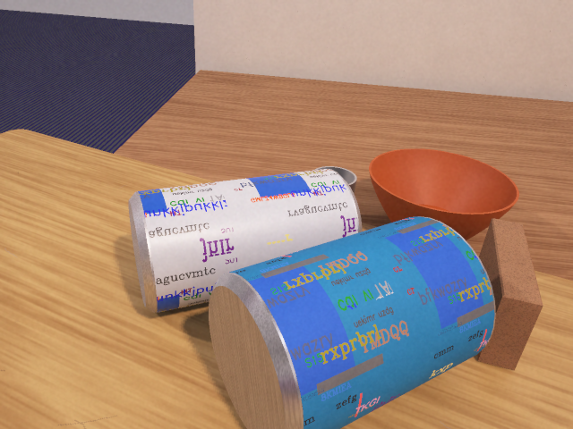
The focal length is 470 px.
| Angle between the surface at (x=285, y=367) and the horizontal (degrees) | 61 deg |
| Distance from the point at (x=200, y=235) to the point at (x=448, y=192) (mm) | 221 millimeters |
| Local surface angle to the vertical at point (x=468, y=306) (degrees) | 32 deg |
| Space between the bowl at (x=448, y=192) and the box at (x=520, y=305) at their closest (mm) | 5 millimeters |
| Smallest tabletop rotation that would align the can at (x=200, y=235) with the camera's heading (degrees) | 66 deg |
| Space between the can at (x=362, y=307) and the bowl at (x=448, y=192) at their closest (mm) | 47 millimeters |
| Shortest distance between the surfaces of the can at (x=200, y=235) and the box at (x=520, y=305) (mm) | 72 millimeters |
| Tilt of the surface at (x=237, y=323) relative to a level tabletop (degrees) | 90 deg |
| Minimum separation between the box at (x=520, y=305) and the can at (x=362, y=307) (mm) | 14 millimeters |
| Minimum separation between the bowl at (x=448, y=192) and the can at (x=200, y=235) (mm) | 37 millimeters |
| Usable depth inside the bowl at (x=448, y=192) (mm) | 38 millimeters |
